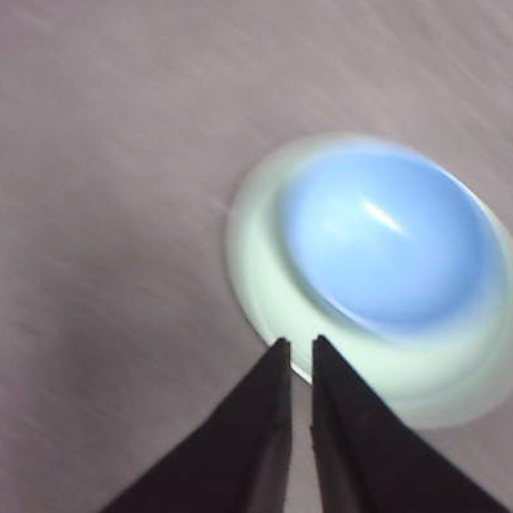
the blue bowl at (389,241) how wide
Roughly is fine. Answer in a sentence.
To fit around the blue bowl at (389,241), the fingers should spread 16 centimeters.
Where along the depth axis is the blue bowl at (389,241), counting from the camera? Roughly is fine. Answer in a sentence.
In this image, the depth of the blue bowl at (389,241) is roughly 43 centimeters.
